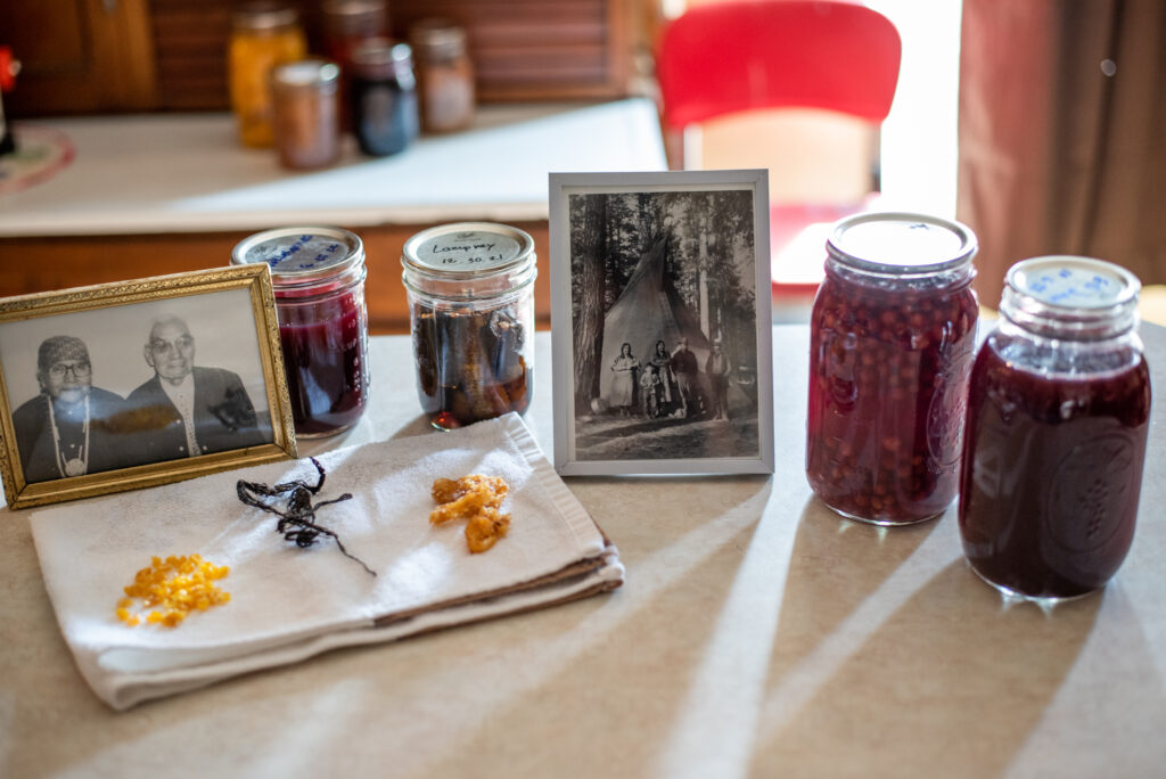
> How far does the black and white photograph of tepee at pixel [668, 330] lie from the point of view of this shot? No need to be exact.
111 centimetres.
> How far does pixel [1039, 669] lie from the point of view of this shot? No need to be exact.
95 centimetres.
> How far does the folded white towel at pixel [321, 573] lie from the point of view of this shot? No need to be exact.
101 centimetres.
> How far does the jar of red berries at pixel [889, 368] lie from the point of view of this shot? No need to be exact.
100 centimetres.
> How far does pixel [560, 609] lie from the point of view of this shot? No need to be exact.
100 centimetres.
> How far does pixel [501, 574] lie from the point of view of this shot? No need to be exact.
100 centimetres.
